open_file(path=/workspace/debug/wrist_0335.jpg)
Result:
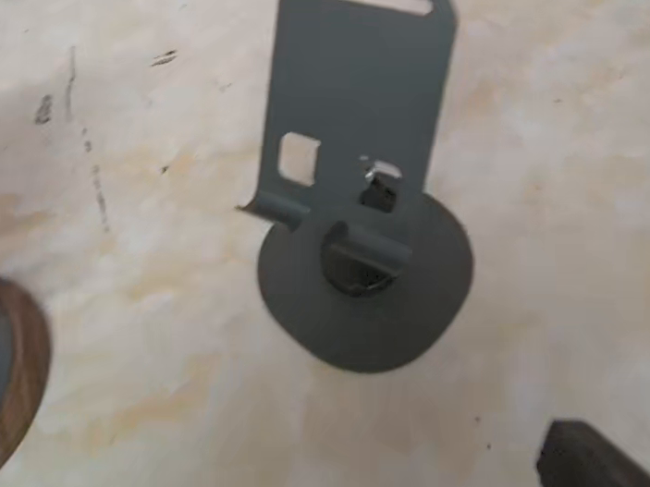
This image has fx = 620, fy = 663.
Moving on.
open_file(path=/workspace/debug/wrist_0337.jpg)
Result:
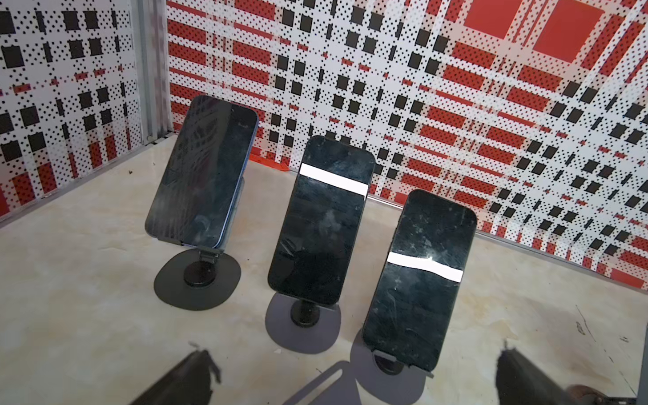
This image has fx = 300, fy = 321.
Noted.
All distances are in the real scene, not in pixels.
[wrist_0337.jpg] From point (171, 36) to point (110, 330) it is 467 millimeters.
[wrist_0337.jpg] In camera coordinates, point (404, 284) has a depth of 273 millimeters.
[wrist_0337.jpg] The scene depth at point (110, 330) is 296 millimeters.
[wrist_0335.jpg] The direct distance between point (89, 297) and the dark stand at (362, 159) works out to 144 millimeters.
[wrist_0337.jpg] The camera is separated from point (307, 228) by 294 millimeters.
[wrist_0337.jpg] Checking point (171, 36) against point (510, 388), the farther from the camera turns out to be point (171, 36).
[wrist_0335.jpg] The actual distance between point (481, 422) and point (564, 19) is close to 197 millimeters.
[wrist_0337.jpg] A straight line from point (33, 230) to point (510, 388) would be 467 millimeters long.
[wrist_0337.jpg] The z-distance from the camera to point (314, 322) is 336 millimeters.
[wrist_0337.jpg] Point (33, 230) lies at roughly 365 millimeters from the camera.
